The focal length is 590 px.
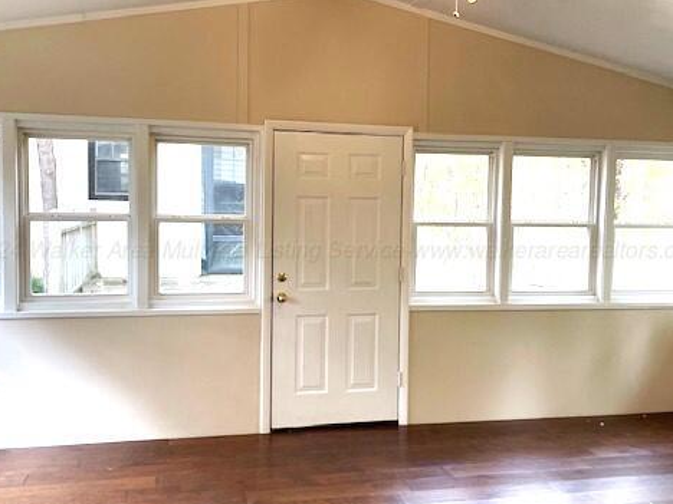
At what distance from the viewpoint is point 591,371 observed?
427cm

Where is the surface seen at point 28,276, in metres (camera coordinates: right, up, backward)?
(-1.86, -0.15, -3.52)

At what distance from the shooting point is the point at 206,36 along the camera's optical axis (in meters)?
3.58

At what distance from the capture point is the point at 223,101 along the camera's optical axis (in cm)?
362

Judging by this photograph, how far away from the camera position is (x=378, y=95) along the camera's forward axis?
3.84 meters

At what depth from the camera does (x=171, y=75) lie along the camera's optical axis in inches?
140

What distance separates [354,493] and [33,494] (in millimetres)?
1599

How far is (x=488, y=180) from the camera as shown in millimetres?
4155

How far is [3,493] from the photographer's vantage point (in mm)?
2915

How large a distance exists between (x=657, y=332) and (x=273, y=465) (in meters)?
2.98

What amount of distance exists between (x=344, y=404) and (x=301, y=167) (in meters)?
1.59

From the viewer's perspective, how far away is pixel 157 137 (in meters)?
3.64

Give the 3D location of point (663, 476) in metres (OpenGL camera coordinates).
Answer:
(1.82, -1.25, -3.30)

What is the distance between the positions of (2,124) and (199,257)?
1367mm

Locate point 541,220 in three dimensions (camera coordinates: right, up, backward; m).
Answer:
(1.46, 0.23, -4.22)

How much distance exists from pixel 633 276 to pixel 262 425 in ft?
9.63

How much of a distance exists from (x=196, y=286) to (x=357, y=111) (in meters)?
1.54

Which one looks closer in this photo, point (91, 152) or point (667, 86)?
point (91, 152)

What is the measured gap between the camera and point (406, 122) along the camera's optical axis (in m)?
3.90

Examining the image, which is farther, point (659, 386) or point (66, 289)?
point (659, 386)
